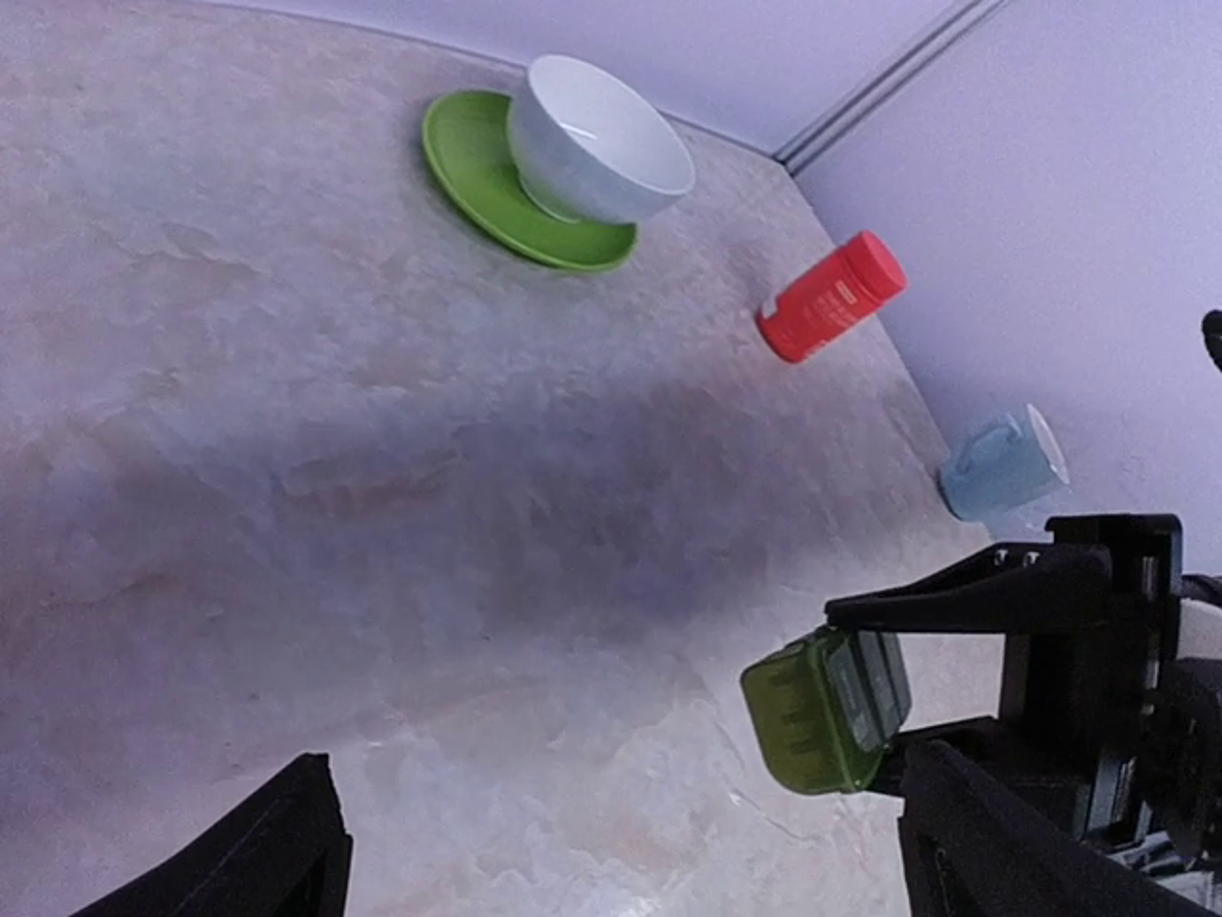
[request] Ranking the objects by how close they appear to the image's bottom edge, closest first, does the pale blue cup at (1007, 467) rank above the red bottle at (850, 285)?
[reply] yes
[request] Of the two upright gridlines in a rule-of-thirds overlay, which one, right or left, is more distant from the red bottle at (850, 285)?
[reply] left
